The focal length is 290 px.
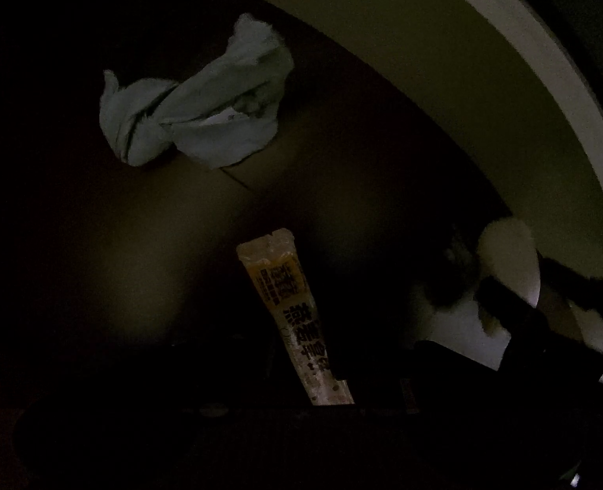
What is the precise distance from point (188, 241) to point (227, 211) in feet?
0.11

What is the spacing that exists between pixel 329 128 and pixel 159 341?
202 millimetres

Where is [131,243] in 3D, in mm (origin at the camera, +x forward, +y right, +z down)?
(188, -125, -2)

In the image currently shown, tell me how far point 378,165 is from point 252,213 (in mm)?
96

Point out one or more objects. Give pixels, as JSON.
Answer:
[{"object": "wrapper", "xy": [299, 317]}]

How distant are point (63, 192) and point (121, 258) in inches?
3.23

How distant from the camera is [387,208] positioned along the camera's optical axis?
20.3 centimetres

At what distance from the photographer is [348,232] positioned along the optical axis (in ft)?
0.66

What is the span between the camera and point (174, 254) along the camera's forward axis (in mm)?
192

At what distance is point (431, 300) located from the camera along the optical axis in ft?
0.70

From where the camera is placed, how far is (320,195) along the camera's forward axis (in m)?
0.20

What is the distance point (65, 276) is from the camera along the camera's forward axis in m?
0.18

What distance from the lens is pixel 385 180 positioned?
7.94 inches

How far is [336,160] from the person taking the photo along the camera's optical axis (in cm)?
19.7

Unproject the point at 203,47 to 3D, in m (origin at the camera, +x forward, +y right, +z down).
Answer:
(0.177, -0.077, -0.154)
